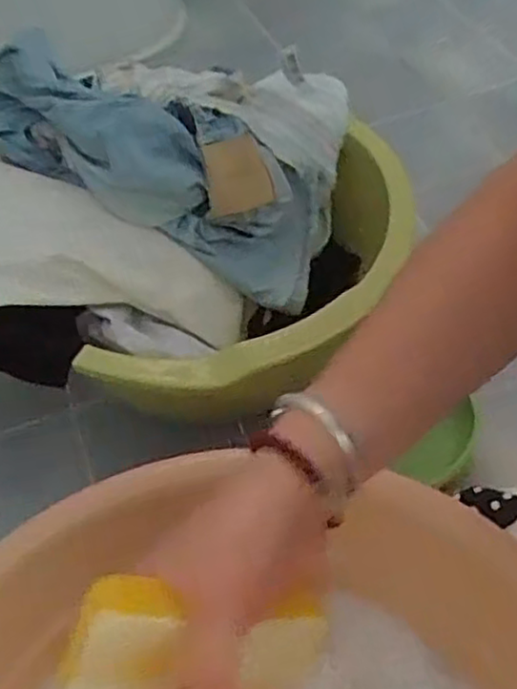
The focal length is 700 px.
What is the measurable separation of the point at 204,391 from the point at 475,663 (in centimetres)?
26.4

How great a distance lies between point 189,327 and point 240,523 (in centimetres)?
32.9

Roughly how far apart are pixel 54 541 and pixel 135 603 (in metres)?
0.201

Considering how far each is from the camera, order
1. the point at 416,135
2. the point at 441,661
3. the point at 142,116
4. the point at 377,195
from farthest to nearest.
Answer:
the point at 416,135 > the point at 377,195 > the point at 142,116 > the point at 441,661

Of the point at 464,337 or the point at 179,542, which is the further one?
the point at 464,337

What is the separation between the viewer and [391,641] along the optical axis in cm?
47.5

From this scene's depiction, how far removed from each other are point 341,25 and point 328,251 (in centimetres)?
65.4

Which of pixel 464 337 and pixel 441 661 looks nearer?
pixel 464 337

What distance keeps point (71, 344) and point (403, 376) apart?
0.312 meters

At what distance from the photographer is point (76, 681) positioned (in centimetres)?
26.5

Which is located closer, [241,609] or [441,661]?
[241,609]

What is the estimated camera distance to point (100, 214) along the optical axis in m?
0.599

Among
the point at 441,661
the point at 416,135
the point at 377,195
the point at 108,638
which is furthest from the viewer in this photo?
the point at 416,135

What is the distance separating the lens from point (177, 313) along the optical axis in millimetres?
591

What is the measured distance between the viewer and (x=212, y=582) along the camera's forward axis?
0.889ft

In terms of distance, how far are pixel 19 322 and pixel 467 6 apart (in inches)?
41.61

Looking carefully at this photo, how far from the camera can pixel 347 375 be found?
32.9 centimetres

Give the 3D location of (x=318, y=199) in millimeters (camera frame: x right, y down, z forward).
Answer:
(60, -146, 707)

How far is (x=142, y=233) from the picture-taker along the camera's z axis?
1.962 ft

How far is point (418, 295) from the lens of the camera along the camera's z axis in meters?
0.327

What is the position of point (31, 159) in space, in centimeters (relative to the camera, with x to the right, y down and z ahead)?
(-20.3, -16.6, 62.5)

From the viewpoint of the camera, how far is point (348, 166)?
711mm

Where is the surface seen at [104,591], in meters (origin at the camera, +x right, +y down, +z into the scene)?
(-0.058, 0.093, 0.263)
